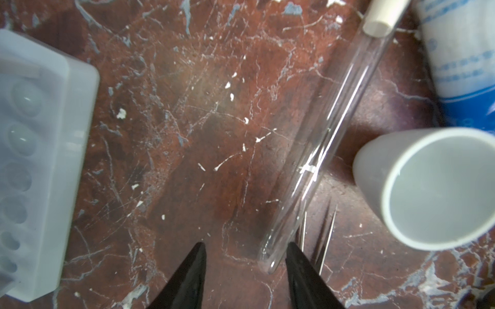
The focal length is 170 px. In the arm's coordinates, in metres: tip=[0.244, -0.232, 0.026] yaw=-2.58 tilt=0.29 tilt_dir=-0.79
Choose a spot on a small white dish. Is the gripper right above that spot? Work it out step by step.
Small white dish: at (434, 187)
Going straight down, the gripper lands at: (246, 230)
Gap right in the image ≈ 0.084 m
Gap up in the image ≈ 0.039 m
Image right, in the arm's axes = (cos(yaw), sin(yaw)) = (cos(-2.58), sin(-2.58)) = (-0.846, -0.533)
Image up, in the arm's axes = (-sin(yaw), cos(yaw)) = (0.533, -0.846)
Move = gap right * image right + gap up * image up = 0.084 * (-0.846, -0.533) + 0.039 * (0.533, -0.846) = (-0.050, -0.078) m
Target = tip + move = (0.244, -0.232) + (-0.050, -0.078) = (0.194, -0.310) m
Length of the move = sqrt((-0.050)^2 + (-0.078)^2) = 0.093 m
Lined up (within 0.02 m)? 0.093 >= 0.02, so no
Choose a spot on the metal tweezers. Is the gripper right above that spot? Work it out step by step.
Metal tweezers: at (324, 250)
Going straight down, the gripper lands at: (246, 230)
Gap right in the image ≈ 0.051 m
Gap up in the image ≈ -0.012 m
Image right, in the arm's axes = (cos(yaw), sin(yaw)) = (cos(-2.58), sin(-2.58)) = (-0.846, -0.533)
Image up, in the arm's axes = (-sin(yaw), cos(yaw)) = (0.533, -0.846)
Move = gap right * image right + gap up * image up = 0.051 * (-0.846, -0.533) + (-0.012) * (0.533, -0.846) = (-0.050, -0.017) m
Target = tip + move = (0.244, -0.232) + (-0.050, -0.017) = (0.194, -0.249) m
Length of the move = sqrt((-0.050)^2 + (-0.017)^2) = 0.053 m
Lined up (within 0.02 m)? 0.053 >= 0.02, so no
